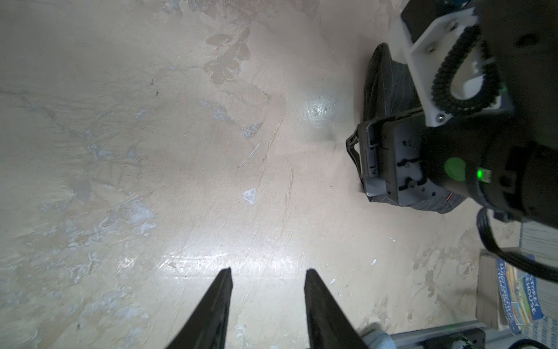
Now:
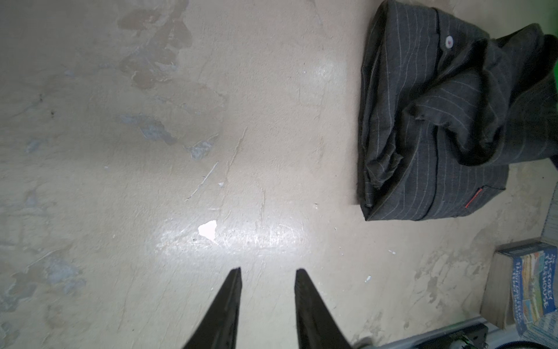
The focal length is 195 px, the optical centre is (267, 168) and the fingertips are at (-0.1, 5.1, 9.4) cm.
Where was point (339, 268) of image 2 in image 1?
[350, 247]
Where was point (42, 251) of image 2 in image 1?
[131, 194]
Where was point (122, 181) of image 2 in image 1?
[194, 147]
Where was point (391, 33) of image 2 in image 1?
[385, 64]
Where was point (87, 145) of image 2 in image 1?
[175, 117]
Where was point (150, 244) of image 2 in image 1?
[207, 201]
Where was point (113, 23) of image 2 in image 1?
[203, 40]
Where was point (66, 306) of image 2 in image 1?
[139, 244]
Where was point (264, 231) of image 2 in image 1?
[291, 203]
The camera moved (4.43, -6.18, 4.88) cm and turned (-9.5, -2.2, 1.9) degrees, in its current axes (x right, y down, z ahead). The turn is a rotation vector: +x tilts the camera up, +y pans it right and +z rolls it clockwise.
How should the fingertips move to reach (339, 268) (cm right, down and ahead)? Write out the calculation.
Match in image 1: (350, 247)
Lens distortion: small
Corrected for the turn = (350, 247) rotated by (9.5, 2.2, -1.9) degrees = (357, 210)
Disparity in y = 210 - 268 = -58 px
Pixels from centre = 210 - 168 = 42 px
Depth = (focal length × move down - pixels from centre × move ahead) / disparity = (195 × (-6.18) - 42 × 4.88) / (-58) = (-1205.1 - 204.96) / (-58) = -1410.06 / (-58) = 24.3 cm
Right of the camera ≈ 9.0 cm
Down from the camera ≈ 11.6 cm
From the fingertips = (right, down, depth) - fingertips = (9.0, 11.6, 24.3) - (-0.1, 5.1, 9.4) = (9.1, 6.5, 14.9) cm
Is that point where the fingertips would close? no
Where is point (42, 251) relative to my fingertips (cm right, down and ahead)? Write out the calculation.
Match in image 1: (131, 194)
Lens distortion: small
Corrected for the turn = (131, 194) rotated by (9.5, 2.2, -1.9) degrees = (143, 165)
Disparity in x = 143 - 42 = 101 px
Pixels from centre = 143 - 267 = -124 px
Depth = (focal length × move right - pixels from centre × move ahead) / disparity = (195 × 4.43 - (-124) × 4.88) / 101 = (863.85 - (-605.12)) / 101 = 1468.97 / 101 = 14.5 cm
Right of the camera ≈ -16.8 cm
Down from the camera ≈ 5.8 cm
From the fingertips = (right, down, depth) - fingertips = (-16.8, 5.8, 14.5) - (-0.1, 5.1, 9.4) = (-16.7, 0.7, 5.1) cm
Is that point where the fingertips would close? no
